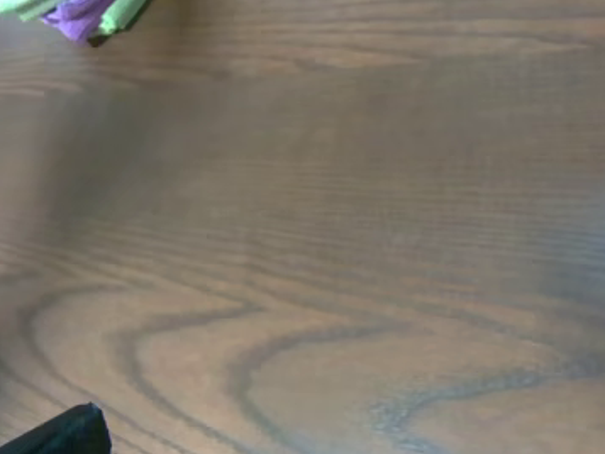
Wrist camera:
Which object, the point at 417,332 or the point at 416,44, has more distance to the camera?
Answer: point at 416,44
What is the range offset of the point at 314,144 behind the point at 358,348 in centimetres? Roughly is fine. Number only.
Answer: 8
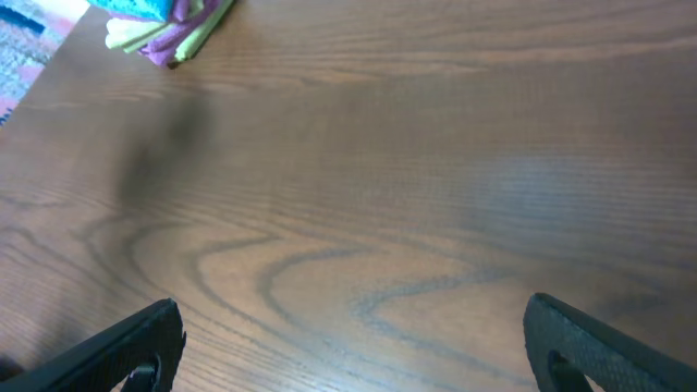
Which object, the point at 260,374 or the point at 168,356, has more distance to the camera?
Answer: point at 260,374
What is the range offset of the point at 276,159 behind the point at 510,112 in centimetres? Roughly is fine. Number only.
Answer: 8
